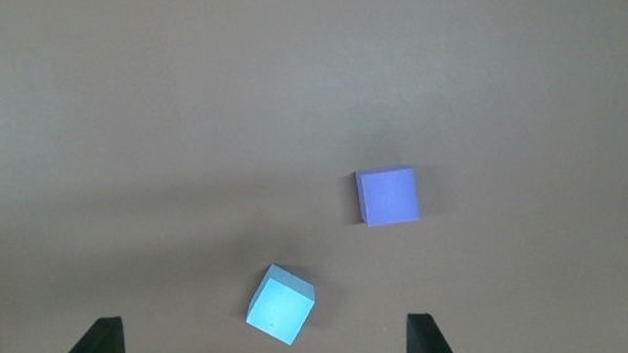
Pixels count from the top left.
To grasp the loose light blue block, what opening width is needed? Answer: 6.6 cm
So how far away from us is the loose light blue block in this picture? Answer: 55.2 cm
